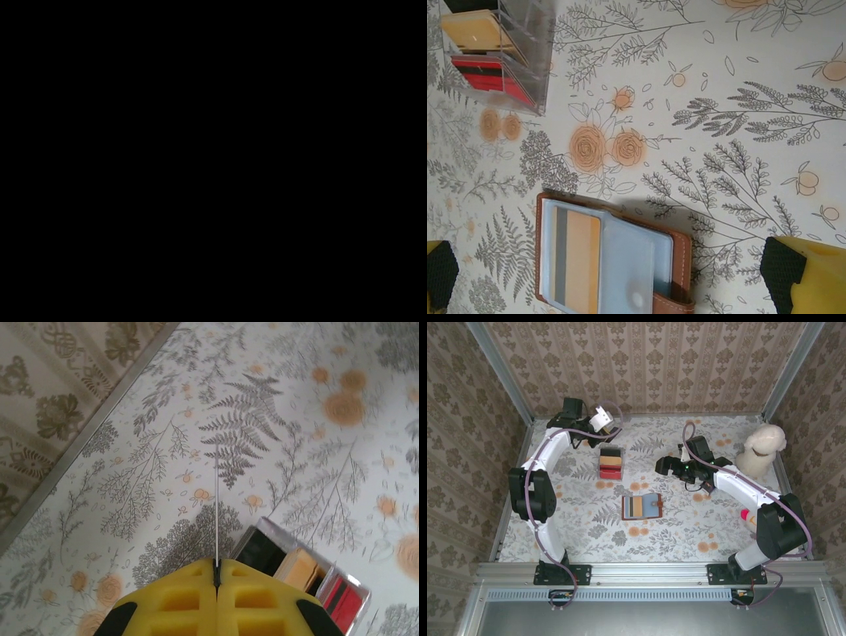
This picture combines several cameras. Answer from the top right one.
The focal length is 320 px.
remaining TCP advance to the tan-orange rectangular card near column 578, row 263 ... 12.1 centimetres
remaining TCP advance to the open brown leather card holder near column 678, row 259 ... 7.6 centimetres
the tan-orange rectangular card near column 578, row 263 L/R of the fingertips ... Left
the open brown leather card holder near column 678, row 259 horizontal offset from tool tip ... Right: 4.5 centimetres
